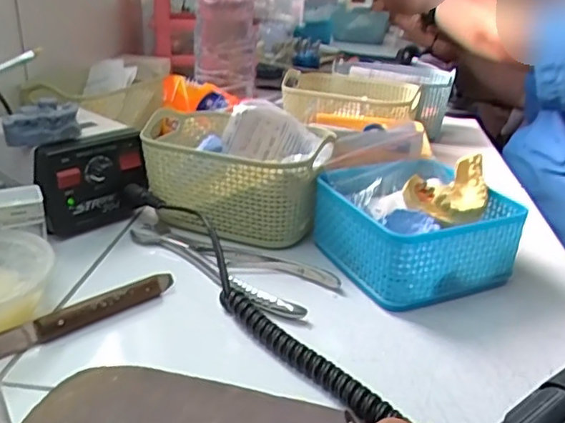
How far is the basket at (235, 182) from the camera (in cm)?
53.9
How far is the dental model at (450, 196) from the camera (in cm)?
48.1
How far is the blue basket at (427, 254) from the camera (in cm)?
48.2
